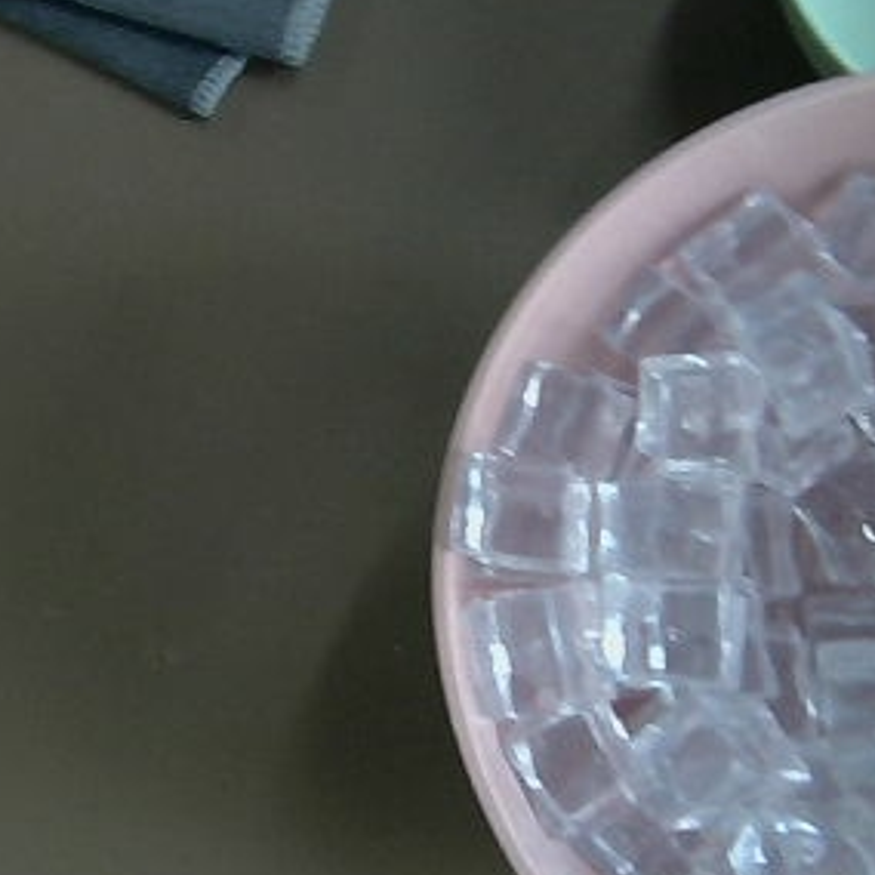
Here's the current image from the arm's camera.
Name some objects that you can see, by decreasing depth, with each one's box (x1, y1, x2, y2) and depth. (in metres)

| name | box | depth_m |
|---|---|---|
| clear plastic ice cube | [595, 468, 746, 579] | 0.301 |
| clear plastic ice cube | [733, 280, 875, 441] | 0.301 |
| clear plastic ice cube | [595, 576, 761, 690] | 0.300 |
| clear plastic ice cube | [635, 351, 767, 474] | 0.297 |
| clear plastic ice cube | [496, 360, 638, 478] | 0.287 |
| clear plastic ice cube | [502, 712, 616, 835] | 0.286 |
| clear plastic ice cube | [465, 582, 607, 724] | 0.282 |
| clear plastic ice cube | [450, 453, 592, 576] | 0.279 |

